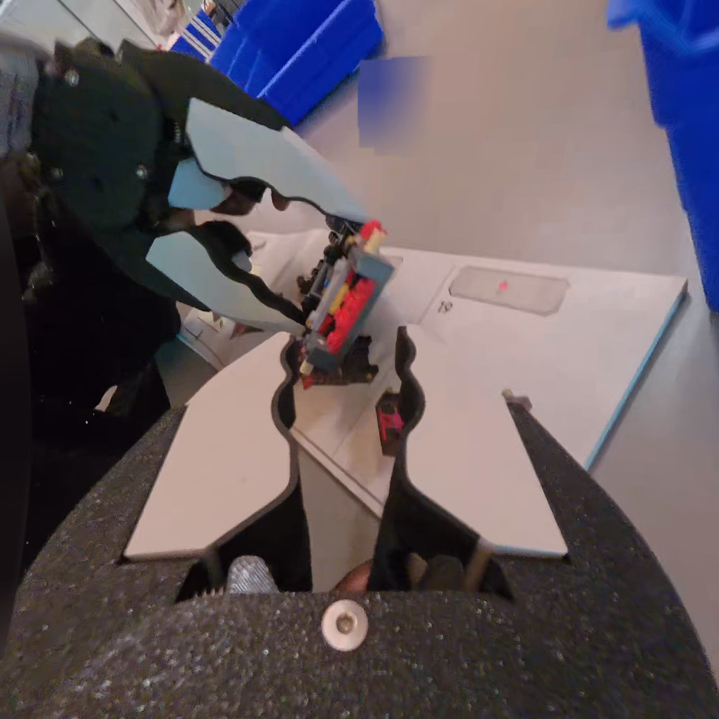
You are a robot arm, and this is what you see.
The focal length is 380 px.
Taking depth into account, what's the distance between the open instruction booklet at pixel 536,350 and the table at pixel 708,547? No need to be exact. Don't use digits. Seventy-seven millimetres
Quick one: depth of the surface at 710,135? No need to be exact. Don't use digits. Seventy-four millimetres
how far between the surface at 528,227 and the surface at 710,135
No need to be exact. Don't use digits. One hundred fifteen millimetres
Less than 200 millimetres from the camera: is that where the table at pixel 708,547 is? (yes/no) Yes
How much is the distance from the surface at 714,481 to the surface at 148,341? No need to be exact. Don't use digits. Three hundred eighty-seven millimetres
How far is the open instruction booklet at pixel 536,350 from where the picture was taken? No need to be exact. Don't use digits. One hundred fifty-three millimetres
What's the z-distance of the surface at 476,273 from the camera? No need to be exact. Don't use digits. One hundred ninety millimetres
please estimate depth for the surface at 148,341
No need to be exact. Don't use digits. Three hundred fifty-two millimetres
